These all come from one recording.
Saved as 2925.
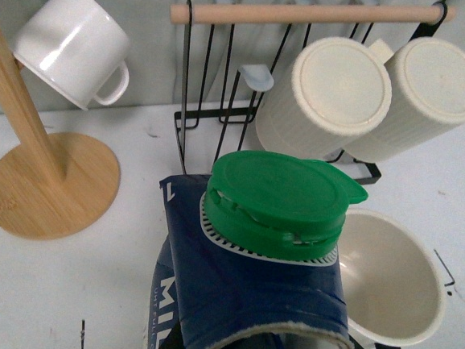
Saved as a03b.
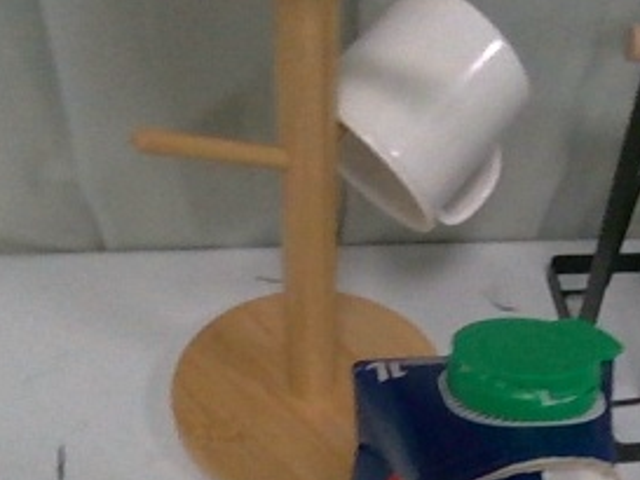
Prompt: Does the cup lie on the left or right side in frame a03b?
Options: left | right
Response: right

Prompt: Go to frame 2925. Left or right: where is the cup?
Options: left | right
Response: left

